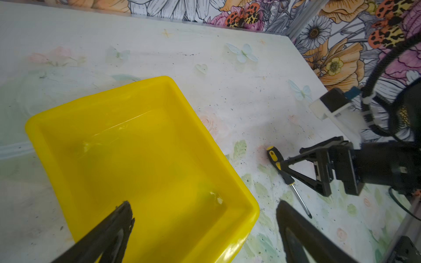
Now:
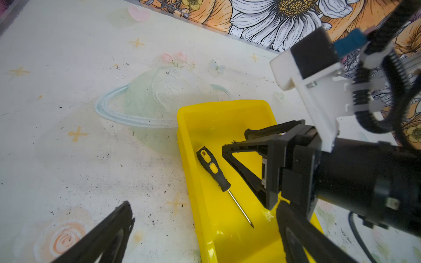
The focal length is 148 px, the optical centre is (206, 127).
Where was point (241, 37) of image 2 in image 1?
[149, 15]
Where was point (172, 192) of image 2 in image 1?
hidden
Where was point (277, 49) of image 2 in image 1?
[194, 20]
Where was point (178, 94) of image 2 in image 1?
[64, 100]
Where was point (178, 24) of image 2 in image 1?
[53, 13]
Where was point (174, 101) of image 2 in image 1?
hidden
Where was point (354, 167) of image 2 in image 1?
moved
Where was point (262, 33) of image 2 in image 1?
[169, 4]
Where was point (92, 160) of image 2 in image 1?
out of view
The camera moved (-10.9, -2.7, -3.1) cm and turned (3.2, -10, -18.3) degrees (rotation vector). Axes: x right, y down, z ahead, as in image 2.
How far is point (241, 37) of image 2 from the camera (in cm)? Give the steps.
In image 1: (149, 15)
Lens distortion: small, but non-square pixels can throw off triangulation
Estimated depth ≈ 49.6 cm
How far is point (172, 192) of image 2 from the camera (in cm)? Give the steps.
In image 1: hidden, so can't triangulate
Estimated depth ≈ 24.1 cm
